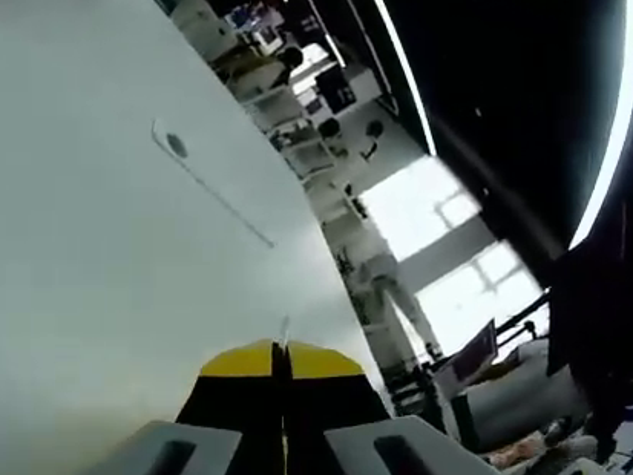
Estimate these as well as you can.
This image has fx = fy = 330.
[request] depth check: pixel x=344, y=235 beyond pixel x=54, y=152?
A) No
B) Yes
[reply] B
[request] Compare pixel x=29, y=351 with pixel x=166, y=298: which one is closer to the camera?
A) pixel x=29, y=351
B) pixel x=166, y=298
[reply] A
[request] depth from camera for pixel x=460, y=181
A) 931.8 cm
B) 1616.2 cm
C) 537.3 cm
[reply] C
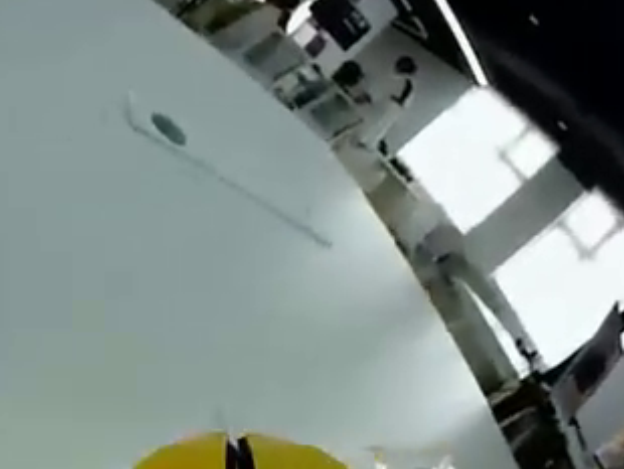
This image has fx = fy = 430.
[request] depth check: the small round table port at x=170, y=125 beyond pixel x=556, y=79?
A) Yes
B) No
[reply] B
[request] Compare pixel x=435, y=192 with pixel x=198, y=11: which one is closer to the camera?
A) pixel x=435, y=192
B) pixel x=198, y=11
[reply] B
[request] depth from camera for pixel x=576, y=274
A) 626.6 cm
B) 423.0 cm
[reply] B
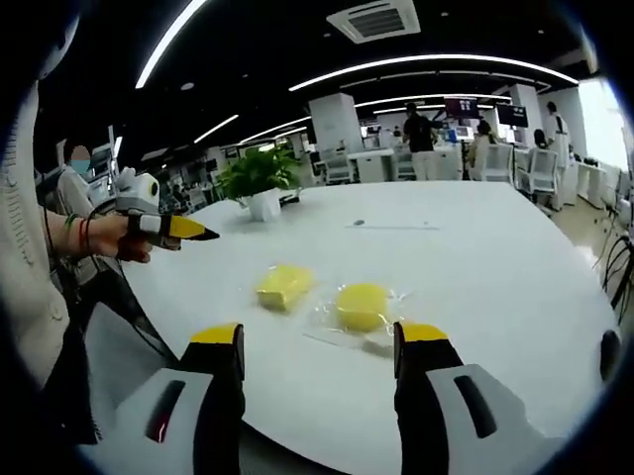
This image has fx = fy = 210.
[request] depth check: the squarish block at x=284, y=285 beyond the round block at x=363, y=305?
A) No
B) Yes
[reply] B
[request] Compare the potted plant at x=260, y=173 with pixel x=264, y=284: which one is closer to the camera?
A) pixel x=264, y=284
B) the potted plant at x=260, y=173
[reply] A
[request] depth from camera for pixel x=278, y=169
A) 85.6 cm
B) 54.3 cm
[reply] A
